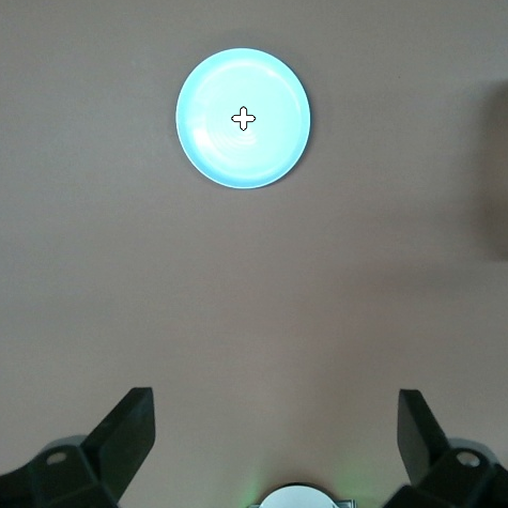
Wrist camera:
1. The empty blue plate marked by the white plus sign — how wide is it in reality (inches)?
Around 7.3 inches
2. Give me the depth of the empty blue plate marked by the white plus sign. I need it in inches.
Around 22.7 inches
